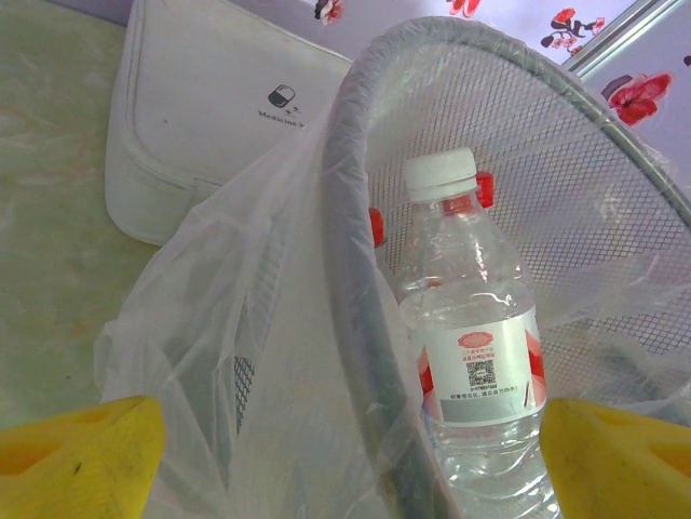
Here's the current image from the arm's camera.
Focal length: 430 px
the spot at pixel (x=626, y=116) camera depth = 663 millimeters
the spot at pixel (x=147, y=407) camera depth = 90 millimeters
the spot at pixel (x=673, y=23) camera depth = 618 millimeters
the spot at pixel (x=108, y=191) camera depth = 326 millimeters
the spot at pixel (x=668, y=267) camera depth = 233 millimeters
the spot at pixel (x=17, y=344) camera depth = 270 millimeters
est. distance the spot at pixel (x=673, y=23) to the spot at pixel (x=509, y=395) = 721 millimeters
